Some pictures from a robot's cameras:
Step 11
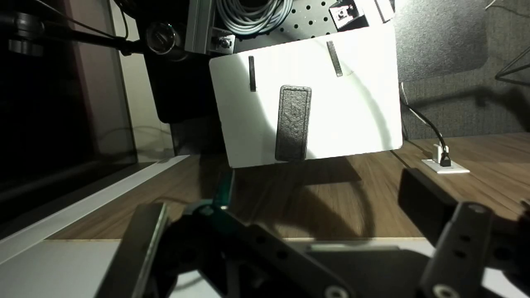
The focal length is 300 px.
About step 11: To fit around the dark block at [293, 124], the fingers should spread 2.0 in.
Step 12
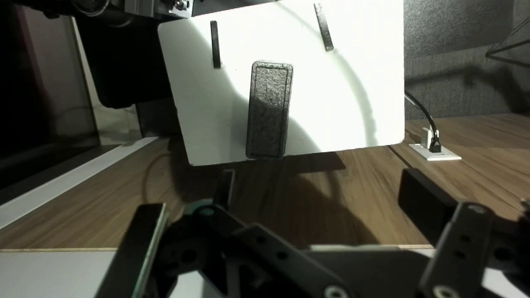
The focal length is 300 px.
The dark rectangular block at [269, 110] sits 15.3 in from the camera.
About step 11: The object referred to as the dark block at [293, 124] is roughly 4.9 in long.
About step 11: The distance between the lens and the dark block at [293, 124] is 20.1 in.
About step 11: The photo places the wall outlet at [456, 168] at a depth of 36.4 in.
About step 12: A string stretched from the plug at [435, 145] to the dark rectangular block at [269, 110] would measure 27.0 in.
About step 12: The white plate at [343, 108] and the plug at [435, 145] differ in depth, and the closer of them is the white plate.
